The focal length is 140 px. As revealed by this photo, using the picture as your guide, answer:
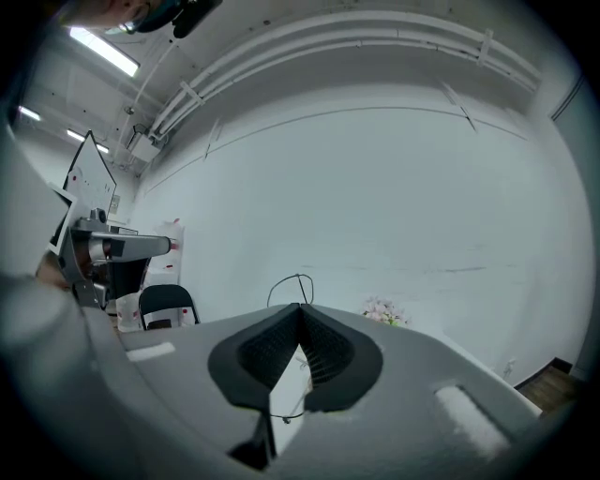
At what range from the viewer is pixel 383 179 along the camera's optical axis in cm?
63.7

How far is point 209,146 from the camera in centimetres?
124.2

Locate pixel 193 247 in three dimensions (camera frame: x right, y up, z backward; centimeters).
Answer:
(-91.7, -9.6, -105.0)

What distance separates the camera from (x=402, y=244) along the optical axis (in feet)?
1.87

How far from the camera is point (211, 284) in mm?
915

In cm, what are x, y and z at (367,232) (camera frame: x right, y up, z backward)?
(31.6, 1.8, -63.5)

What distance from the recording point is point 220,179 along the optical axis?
3.448ft

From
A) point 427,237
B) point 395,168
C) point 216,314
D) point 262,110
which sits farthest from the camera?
point 262,110

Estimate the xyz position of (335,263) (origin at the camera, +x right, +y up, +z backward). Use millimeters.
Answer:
(168, -131, -665)

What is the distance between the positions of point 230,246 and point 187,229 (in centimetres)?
65.1

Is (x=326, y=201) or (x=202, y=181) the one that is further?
(x=202, y=181)

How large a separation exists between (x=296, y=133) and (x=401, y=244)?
95.0 cm

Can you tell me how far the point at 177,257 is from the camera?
1098 millimetres

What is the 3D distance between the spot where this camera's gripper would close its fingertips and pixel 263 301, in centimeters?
75.1

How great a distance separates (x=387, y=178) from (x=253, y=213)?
0.80 meters

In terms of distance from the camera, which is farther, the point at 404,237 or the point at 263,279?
the point at 263,279

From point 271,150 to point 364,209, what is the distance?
757mm

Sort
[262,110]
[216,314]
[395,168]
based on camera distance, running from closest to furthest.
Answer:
1. [395,168]
2. [216,314]
3. [262,110]

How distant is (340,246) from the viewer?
67.0 centimetres

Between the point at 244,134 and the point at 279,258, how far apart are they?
45.16 inches

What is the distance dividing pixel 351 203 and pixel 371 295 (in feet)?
1.49

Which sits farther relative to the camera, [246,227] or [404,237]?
[246,227]

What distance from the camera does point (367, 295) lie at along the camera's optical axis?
0.59 m

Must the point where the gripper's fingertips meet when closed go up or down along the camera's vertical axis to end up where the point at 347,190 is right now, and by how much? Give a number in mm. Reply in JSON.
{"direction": "up", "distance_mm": 292}

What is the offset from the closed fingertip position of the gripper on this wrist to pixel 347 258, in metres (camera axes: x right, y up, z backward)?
(0.231, -0.049, -0.544)

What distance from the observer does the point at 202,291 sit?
37.15 inches

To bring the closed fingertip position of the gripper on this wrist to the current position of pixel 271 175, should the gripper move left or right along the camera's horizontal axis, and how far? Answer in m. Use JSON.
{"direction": "left", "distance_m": 0.181}
